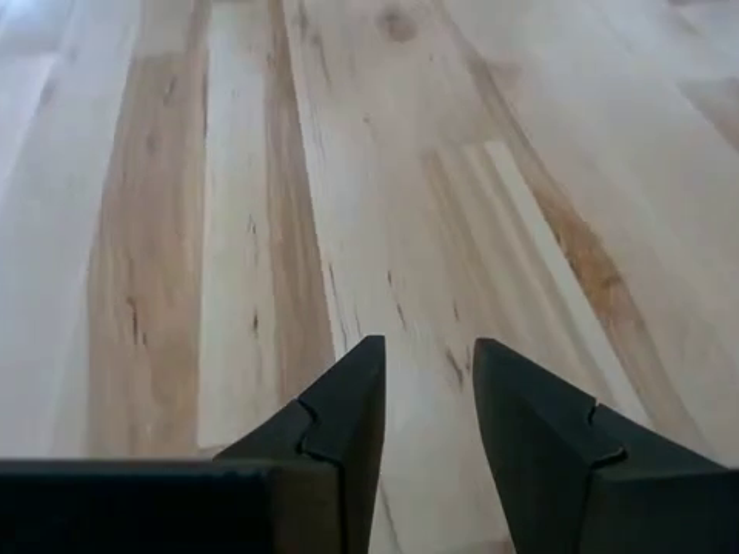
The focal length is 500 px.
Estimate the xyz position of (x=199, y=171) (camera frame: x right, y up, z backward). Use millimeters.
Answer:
(-77, 48, -230)

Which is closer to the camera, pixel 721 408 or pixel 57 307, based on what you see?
pixel 721 408

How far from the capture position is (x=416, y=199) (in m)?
0.215

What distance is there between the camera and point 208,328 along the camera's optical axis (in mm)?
179

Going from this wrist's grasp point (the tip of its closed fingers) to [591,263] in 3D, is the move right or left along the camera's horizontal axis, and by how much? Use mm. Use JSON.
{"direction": "right", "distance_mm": 73}

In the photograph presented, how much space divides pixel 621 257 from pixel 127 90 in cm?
26.3

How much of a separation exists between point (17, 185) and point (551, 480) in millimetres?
255

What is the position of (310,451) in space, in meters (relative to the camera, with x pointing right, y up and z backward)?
(-0.007, -0.021, -0.061)

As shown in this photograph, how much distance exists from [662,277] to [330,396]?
0.163m

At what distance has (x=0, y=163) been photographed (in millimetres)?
239

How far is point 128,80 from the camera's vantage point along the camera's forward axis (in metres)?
0.281

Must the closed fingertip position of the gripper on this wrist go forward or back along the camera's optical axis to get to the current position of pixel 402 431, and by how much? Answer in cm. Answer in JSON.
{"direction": "forward", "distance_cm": 4.4}

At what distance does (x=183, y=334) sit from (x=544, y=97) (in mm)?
211

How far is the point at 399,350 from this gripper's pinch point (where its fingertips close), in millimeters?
62

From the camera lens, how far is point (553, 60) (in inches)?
11.03

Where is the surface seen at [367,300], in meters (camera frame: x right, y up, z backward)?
(-0.001, -0.009, -0.184)

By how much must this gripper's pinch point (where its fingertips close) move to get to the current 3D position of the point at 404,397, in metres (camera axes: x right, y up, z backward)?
(-0.003, -0.019, -0.051)

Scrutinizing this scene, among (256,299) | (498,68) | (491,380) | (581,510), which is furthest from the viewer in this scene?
(498,68)

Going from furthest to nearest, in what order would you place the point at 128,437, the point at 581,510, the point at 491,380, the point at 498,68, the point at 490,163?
1. the point at 498,68
2. the point at 490,163
3. the point at 128,437
4. the point at 491,380
5. the point at 581,510

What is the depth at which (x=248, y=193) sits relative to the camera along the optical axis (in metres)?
0.221

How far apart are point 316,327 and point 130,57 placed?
8.81 inches

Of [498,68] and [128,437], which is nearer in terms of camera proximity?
[128,437]

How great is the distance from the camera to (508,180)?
22.0cm

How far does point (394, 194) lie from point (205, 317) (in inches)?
3.67

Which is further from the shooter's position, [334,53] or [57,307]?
[334,53]

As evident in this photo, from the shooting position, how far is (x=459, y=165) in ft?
0.747

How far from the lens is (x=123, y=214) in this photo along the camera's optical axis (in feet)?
0.706
